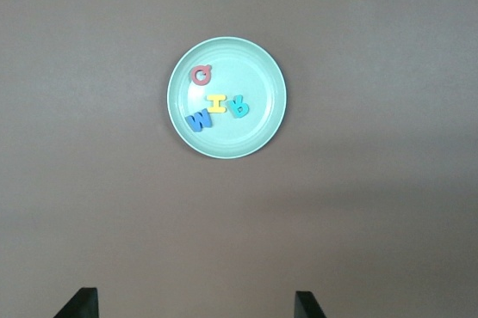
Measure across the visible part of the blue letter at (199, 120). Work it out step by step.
Physical span ≈ 3.7 cm
Edge pixels: (190, 125), (209, 116)
Span in the image = √((209 − 190)² + (125 − 116)²) = 21 px
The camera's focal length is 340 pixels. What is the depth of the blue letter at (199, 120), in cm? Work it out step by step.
Distance from the camera = focal length × physical span / span in the image = 340 × 3.7 / 21 = 59.9 cm
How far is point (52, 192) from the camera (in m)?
0.622
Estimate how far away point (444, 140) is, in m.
0.591
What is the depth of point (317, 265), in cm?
64.6
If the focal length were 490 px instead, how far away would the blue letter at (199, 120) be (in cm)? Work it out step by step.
Distance from the camera = focal length × physical span / span in the image = 490 × 3.7 / 21 = 86.3 cm
